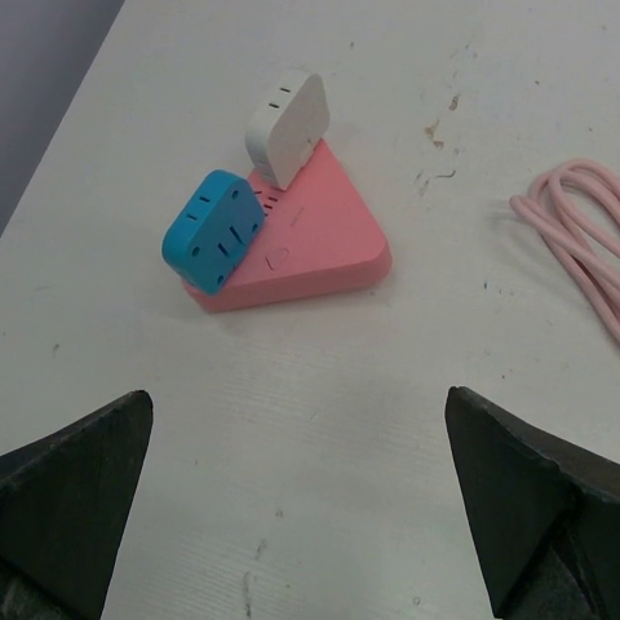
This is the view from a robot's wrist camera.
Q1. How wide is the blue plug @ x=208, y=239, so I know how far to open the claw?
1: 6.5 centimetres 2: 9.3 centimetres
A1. 1: 6.5 centimetres

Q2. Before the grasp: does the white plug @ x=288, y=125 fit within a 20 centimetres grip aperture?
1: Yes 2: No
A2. 1: Yes

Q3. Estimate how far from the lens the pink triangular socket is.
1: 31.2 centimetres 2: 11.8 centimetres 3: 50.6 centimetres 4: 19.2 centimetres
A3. 1: 31.2 centimetres

